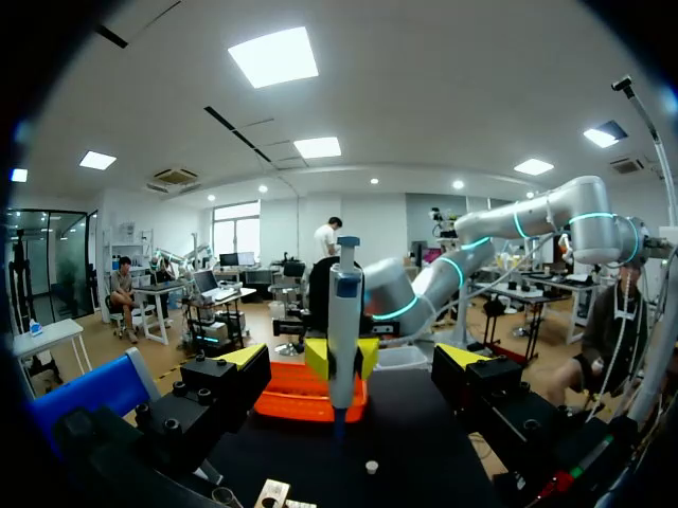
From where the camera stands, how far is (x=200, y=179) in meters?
3.410

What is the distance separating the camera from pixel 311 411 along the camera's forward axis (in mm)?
427

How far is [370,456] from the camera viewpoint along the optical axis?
32.4 cm

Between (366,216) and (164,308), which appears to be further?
(366,216)

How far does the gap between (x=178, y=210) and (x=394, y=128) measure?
517.9 centimetres

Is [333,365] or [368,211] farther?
[368,211]

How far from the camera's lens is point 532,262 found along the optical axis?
3603mm

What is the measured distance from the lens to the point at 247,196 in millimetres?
4885

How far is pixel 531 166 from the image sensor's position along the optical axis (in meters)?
2.674

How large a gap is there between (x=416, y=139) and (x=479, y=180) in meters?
2.138

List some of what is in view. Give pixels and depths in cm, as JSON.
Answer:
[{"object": "pipette", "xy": [344, 319], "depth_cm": 16.0}]

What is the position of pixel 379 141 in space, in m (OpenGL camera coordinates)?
(0.415, 1.727, -2.779)

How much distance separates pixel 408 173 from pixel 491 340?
3.157 metres

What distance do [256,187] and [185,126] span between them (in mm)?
2697

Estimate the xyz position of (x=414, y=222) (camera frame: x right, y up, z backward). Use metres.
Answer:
(1.587, 1.039, -5.302)

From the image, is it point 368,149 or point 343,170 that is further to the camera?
point 343,170

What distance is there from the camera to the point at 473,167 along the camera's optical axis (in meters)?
3.450

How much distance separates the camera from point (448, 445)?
1.065 ft
